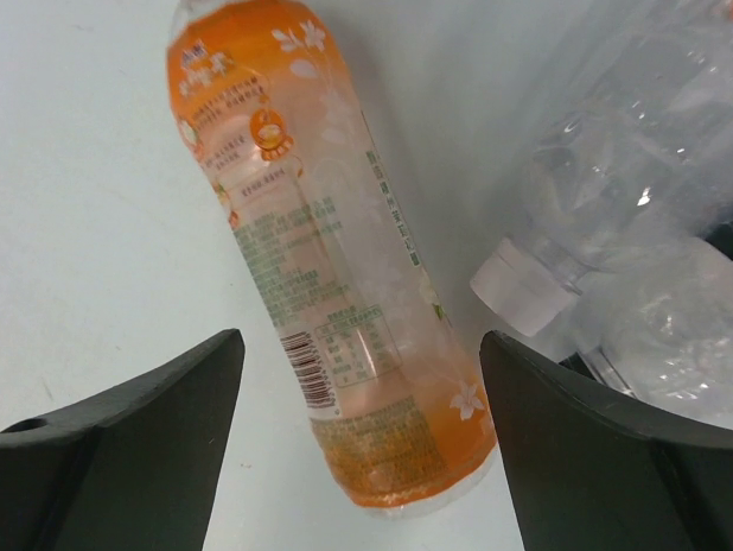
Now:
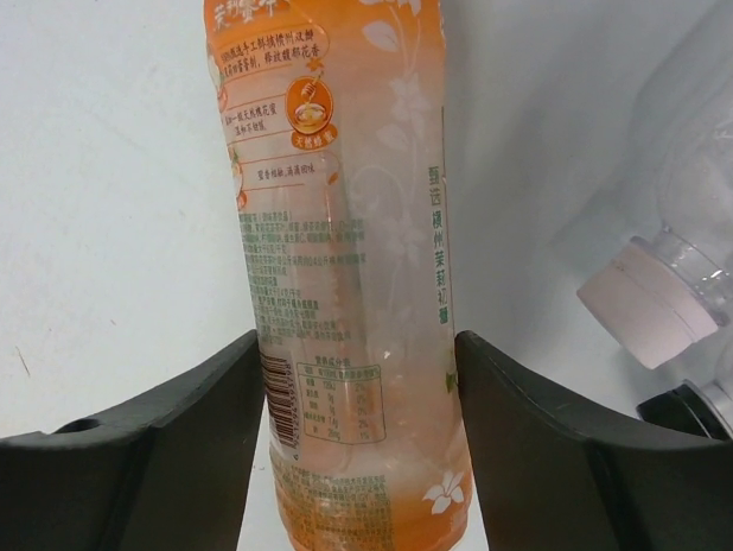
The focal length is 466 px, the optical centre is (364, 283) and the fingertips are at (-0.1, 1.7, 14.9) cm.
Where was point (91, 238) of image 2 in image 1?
[98, 278]
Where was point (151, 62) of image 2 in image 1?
[135, 136]
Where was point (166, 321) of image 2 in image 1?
[161, 342]
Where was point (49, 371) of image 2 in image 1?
[67, 395]
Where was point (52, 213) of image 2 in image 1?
[66, 260]
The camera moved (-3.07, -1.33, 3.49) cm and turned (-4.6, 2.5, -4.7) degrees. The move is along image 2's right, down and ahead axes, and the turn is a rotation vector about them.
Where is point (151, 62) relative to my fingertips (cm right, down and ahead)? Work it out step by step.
Match in image 1: (135, 136)
Lens distortion: small
Corrected for the turn = (135, 136) rotated by (4.6, -2.5, 4.7) degrees = (117, 69)
Parallax in x = 117 - 151 = -34 px
Pixels from centre = 117 - 364 = -247 px
Depth = (focal length * move right - pixels from centre * move ahead) / parallax = (466 * (-3.07) - (-247) * 3.49) / (-34) = (-1430.62 - (-862.03)) / (-34) = -568.59 / (-34) = 16.7 cm
Right of the camera ≈ -7.8 cm
Down from the camera ≈ -8.0 cm
Offset = (right, down, depth) - fingertips = (-7.8, -8.0, 16.7) - (-0.1, 1.7, 14.9) = (-7.7, -9.7, 1.8) cm
Between the fingers? no
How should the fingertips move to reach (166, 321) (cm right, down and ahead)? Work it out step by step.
Match in image 1: (161, 342)
Lens distortion: small
Corrected for the turn = (161, 342) rotated by (4.6, -2.5, 4.7) degrees = (135, 287)
Parallax in y = 287 - 321 = -34 px
Pixels from centre = 287 - 283 = 4 px
Depth = (focal length * move down - pixels from centre * move ahead) / parallax = (466 * (-1.33) - 4 * 3.49) / (-34) = (-619.78 - 13.96) / (-34) = -633.74 / (-34) = 18.6 cm
Right of the camera = (x - centre x) * depth / focal length = (166 - 364) * 18.6 / 466 = -7.9 cm
Down from the camera = (y - centre y) * depth / focal length = (321 - 283) * 18.6 / 466 = 1.5 cm
Offset = (right, down, depth) - fingertips = (-7.9, 1.5, 18.6) - (-0.1, 1.7, 14.9) = (-7.8, -0.2, 3.7) cm
Between the fingers? no
